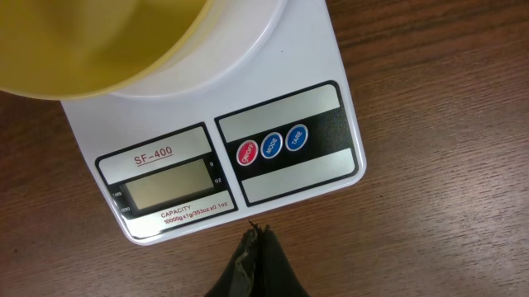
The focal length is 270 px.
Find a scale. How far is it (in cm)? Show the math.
Position in the image: (223, 140)
Opposite edges: (82, 154), (345, 76)
Span in the image = √((345 - 82)² + (154 - 76)²) = 274 px
Physical span ≈ 15.2 cm
Distance = focal length × physical span / span in the image = 270 × 15.2 / 274 = 15.0 cm
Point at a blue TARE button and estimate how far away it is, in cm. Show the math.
Position in the image: (296, 139)
Opposite edges: (287, 147), (307, 127)
Span in the image = √((307 - 287)² + (147 - 127)²) = 28 px
Physical span ≈ 1.5 cm
Distance = focal length × physical span / span in the image = 270 × 1.5 / 28 = 14.5 cm
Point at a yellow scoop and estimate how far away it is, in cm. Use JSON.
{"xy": [83, 45], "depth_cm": 12.3}
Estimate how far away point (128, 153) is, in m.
0.151
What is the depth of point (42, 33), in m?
0.115
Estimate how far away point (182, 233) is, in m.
0.166
